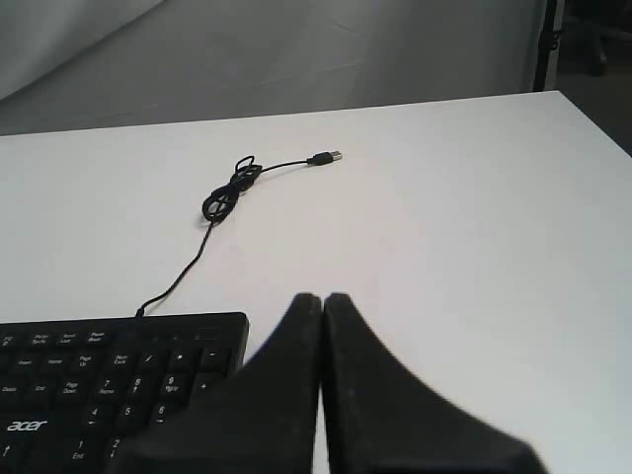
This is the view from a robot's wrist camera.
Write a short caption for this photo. Wired keyboard on a white table
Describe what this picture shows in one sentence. A black Acer keyboard with its USB cable partly bundled lies on a white tabletop, with dark gripper fingers in the foreground.
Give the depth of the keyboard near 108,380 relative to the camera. 0.285 m
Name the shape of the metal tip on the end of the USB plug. Rectangular
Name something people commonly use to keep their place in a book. A bookmark
